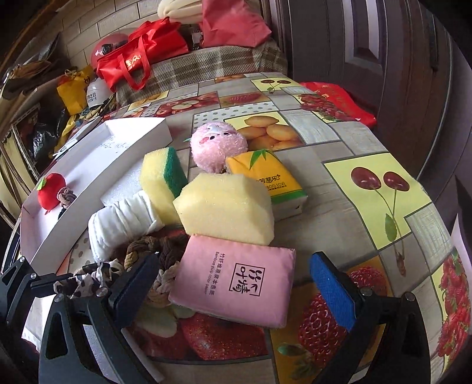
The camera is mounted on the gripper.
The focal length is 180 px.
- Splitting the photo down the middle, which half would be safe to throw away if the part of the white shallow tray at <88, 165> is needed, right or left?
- Right.
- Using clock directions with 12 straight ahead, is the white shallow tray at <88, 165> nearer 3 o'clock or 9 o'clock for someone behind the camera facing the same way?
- 9 o'clock.
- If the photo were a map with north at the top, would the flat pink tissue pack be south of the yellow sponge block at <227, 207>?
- Yes.
